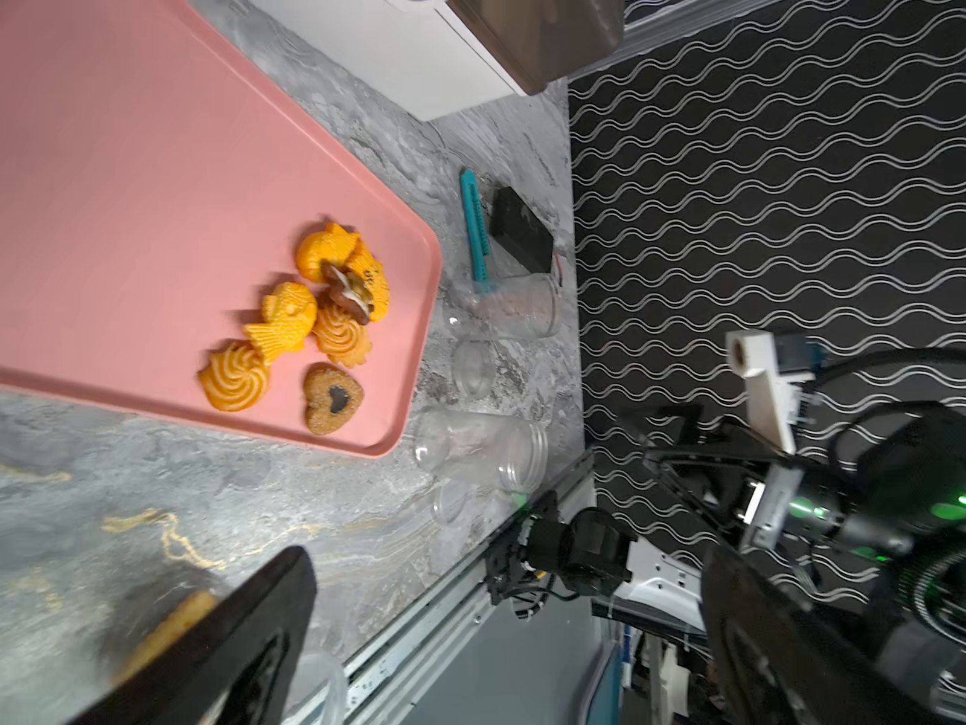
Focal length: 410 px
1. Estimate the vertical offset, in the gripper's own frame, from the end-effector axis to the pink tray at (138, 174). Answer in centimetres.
Shift 6.4 cm up.
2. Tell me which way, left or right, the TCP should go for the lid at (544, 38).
Right for the lid at (544, 38).
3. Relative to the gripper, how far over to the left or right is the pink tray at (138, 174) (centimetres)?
About 20.7 cm left, I think.
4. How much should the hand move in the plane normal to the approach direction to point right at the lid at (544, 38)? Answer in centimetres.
The gripper should go 2.6 cm right and 14.1 cm up.
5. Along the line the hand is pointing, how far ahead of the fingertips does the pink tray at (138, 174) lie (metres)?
Around 0.179 m to go.
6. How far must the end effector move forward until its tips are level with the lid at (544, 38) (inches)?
11.8 in from the fingertips.
